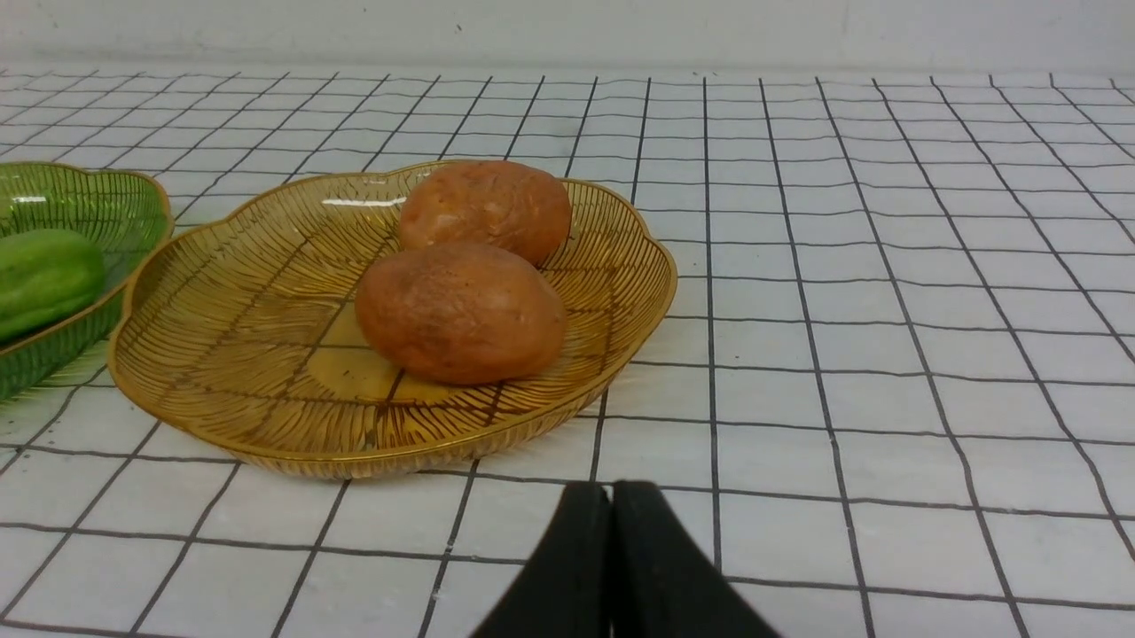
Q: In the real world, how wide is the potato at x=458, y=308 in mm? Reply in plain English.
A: 61mm, roughly.
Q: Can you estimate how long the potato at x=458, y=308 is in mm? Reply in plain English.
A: Best guess, 89mm.
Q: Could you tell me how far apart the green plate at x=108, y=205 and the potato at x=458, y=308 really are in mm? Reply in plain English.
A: The distance is about 276mm.
